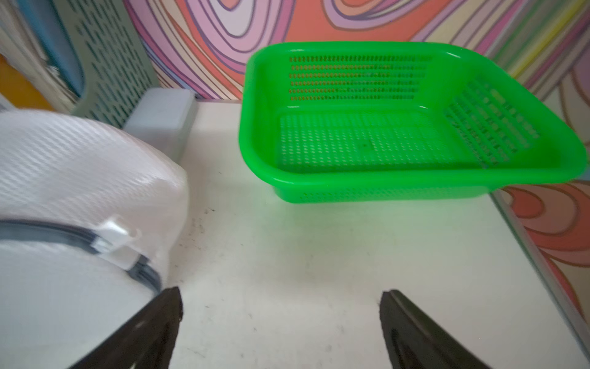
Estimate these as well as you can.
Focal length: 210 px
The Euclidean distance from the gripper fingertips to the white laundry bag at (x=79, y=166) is 20 centimeters.
